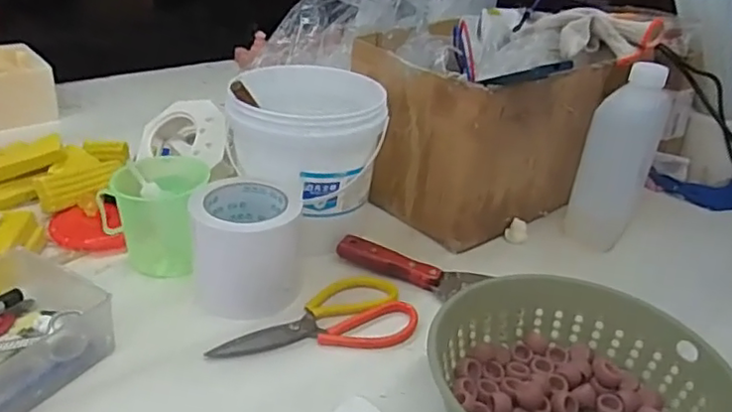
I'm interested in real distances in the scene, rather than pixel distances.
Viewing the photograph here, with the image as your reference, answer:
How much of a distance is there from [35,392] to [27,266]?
14.0 cm

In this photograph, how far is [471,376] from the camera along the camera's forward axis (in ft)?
1.746

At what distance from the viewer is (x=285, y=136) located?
0.631 metres

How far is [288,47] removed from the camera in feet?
2.723

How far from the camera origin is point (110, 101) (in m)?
1.064

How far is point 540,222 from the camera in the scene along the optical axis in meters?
0.815

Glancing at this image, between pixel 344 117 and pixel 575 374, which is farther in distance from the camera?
pixel 344 117

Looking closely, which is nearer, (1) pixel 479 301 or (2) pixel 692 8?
(1) pixel 479 301

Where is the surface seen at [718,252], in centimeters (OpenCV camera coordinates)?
(43.7, 5.8, 78.0)

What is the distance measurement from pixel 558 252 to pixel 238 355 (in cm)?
41.3

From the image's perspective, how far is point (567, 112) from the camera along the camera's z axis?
0.740m

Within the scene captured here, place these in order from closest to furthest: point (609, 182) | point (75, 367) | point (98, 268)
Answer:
point (75, 367)
point (98, 268)
point (609, 182)

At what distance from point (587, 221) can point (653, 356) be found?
0.231 meters

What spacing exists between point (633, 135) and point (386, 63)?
0.942ft

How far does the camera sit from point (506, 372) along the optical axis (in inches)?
21.56

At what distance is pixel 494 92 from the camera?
0.643m

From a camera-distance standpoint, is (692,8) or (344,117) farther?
(692,8)

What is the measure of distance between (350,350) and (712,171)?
0.670 m

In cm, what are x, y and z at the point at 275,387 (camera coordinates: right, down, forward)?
(-7.7, 15.4, 52.7)

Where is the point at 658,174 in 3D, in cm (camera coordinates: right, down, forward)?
(43.8, -4.8, 94.5)

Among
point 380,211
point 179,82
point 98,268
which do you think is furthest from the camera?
point 179,82

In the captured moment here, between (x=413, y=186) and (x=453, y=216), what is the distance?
0.067 m

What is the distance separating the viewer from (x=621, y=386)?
0.543 meters
